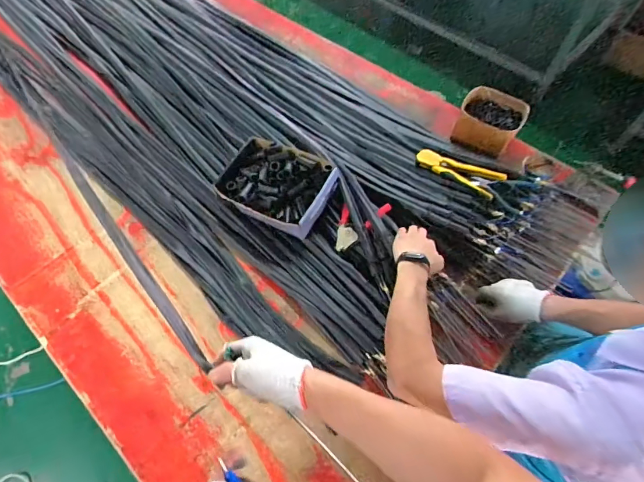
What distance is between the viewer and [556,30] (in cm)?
229.4

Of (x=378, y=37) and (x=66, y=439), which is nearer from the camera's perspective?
(x=66, y=439)

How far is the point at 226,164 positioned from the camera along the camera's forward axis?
1035 millimetres

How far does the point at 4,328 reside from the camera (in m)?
1.60

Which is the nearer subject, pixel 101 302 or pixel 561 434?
pixel 561 434

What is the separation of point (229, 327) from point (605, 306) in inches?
27.18

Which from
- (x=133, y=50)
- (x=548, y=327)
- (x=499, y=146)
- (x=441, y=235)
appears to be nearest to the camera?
(x=548, y=327)

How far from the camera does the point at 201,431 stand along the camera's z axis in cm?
76.1

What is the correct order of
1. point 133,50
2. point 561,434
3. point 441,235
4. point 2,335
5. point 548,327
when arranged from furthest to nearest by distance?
point 2,335 → point 133,50 → point 441,235 → point 548,327 → point 561,434

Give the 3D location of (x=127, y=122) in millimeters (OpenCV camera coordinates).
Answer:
(-587, -358, 1163)

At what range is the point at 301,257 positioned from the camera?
91.5 cm

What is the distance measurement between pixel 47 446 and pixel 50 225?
92.6cm

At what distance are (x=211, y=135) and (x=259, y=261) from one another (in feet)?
1.42

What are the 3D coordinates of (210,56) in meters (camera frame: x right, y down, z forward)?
(-0.370, -0.608, 1.297)

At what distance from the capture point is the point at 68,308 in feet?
2.90

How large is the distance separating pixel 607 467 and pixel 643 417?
0.222 ft

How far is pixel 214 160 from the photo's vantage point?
1.06 metres

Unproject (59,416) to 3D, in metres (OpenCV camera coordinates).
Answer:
(-0.985, 0.659, 1.417)

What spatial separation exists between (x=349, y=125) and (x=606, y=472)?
0.88 metres

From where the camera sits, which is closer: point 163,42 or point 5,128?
point 5,128

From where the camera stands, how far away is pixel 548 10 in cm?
238.9

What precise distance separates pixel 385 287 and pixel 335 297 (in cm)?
10.7

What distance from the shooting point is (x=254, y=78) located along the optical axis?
1229mm
